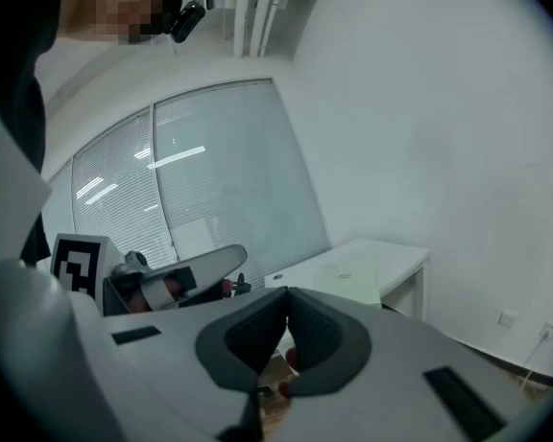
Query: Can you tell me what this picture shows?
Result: A wide-angle view over a gripper with dark tips shows a white-walled room with a white table, large glass panels with blinds, and another device with a square marker on the left.
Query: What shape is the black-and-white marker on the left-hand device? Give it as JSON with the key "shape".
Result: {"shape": "square"}
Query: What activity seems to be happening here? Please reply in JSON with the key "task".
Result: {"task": "a person operating or demonstrating with hand-held gripper devices in an office-like room"}
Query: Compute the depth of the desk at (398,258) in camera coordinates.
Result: The desk at (398,258) has a depth from the camera of 572 millimetres.
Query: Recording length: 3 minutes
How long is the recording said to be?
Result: 3 minutes
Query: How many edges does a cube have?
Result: A cube has twelve edges.
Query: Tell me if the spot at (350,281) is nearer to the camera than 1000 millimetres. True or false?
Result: true
